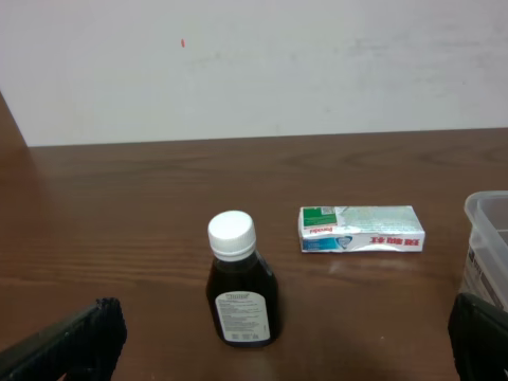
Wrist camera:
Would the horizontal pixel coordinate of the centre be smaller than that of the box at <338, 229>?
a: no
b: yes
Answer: b: yes
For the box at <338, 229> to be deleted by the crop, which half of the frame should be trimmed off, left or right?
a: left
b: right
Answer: b: right
